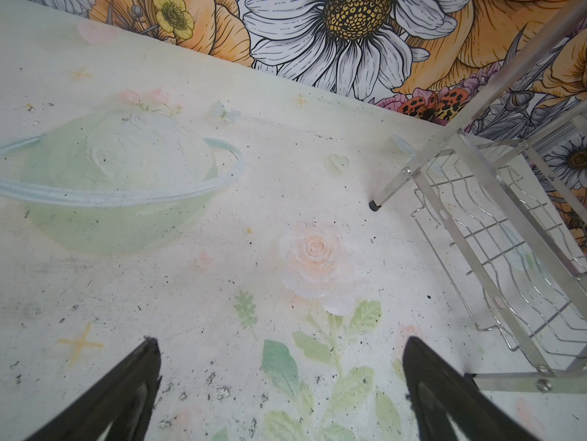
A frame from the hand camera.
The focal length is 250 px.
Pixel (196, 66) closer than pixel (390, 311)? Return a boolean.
False
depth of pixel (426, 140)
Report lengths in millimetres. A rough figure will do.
516 mm.
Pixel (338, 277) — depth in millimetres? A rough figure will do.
310 mm.
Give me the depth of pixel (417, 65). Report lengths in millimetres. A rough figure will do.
466 mm.
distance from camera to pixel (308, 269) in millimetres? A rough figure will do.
301 mm.
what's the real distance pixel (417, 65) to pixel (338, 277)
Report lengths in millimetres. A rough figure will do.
412 mm.
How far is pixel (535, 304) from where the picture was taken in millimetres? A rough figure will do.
402 mm.
